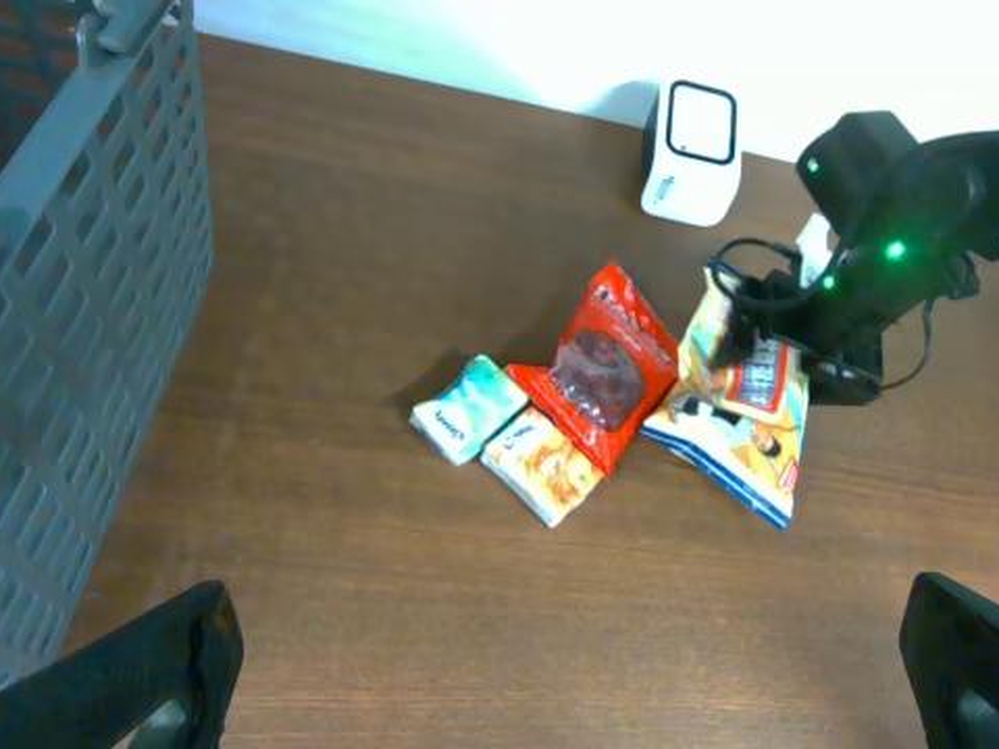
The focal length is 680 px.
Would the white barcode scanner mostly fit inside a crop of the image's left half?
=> no
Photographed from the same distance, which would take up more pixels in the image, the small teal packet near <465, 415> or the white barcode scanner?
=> the white barcode scanner
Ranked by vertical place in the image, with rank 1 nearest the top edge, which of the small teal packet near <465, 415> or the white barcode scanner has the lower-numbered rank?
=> the white barcode scanner
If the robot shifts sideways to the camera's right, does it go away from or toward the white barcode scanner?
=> toward
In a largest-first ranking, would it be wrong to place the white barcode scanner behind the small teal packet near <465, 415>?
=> yes
